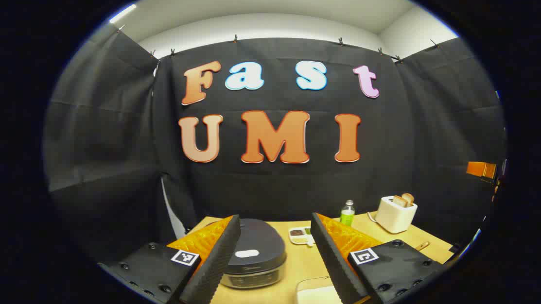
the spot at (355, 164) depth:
775 millimetres
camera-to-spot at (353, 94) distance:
765 millimetres
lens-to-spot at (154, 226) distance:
741 millimetres
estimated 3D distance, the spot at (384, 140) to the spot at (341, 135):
311 millimetres
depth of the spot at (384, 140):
760 millimetres
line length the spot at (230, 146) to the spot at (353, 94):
800 millimetres
